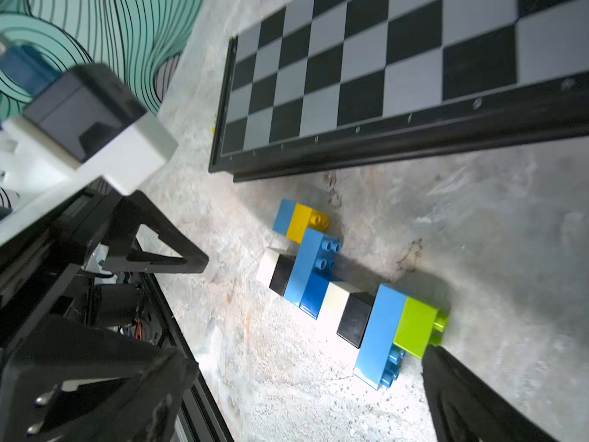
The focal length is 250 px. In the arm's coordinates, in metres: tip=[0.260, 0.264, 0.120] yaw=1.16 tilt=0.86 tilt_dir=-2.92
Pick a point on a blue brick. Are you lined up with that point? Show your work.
Blue brick: at (379, 358)
Where the gripper would land if lowered vertically: (378, 320)
Gap right in the picture ~ 0.000 m
Gap up in the picture ~ -0.022 m
Picture right, in the arm's axes = (cos(yaw), sin(yaw)) = (cos(1.16), sin(1.16)) = (0.399, 0.917)
Picture up, in the arm's axes = (-sin(yaw), cos(yaw)) = (-0.917, 0.399)
Move = gap right * picture right + gap up * picture up = 0.000 * (0.399, 0.917) + (-0.022) * (-0.917, 0.399) = (0.020, -0.009) m
Goal = tip + move = (0.260, 0.264) + (0.020, -0.009) = (0.280, 0.255) m
Distance to move = sqrt(0.020**2 + (-0.009)**2) = 0.022 m
Lined up (within 0.02 m)? 0.022 >= 0.02, so no
